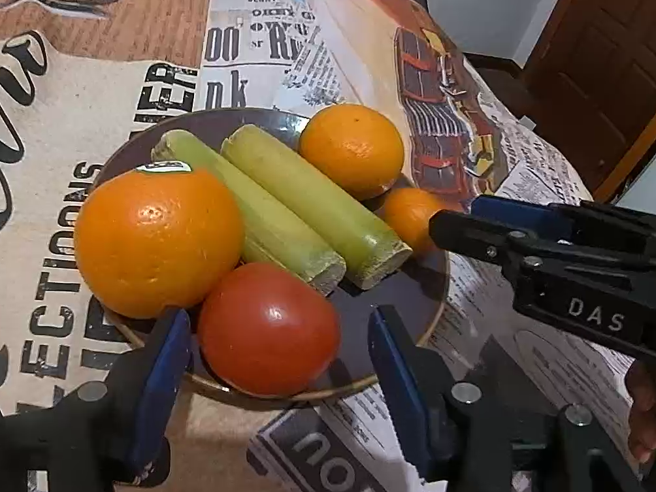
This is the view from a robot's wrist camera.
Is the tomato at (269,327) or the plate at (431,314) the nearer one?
The tomato sits closer.
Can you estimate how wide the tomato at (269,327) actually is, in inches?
1.9 inches wide.
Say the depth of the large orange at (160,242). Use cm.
It's 12.6 centimetres away.
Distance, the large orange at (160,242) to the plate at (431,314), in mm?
That's roughly 132 millimetres.
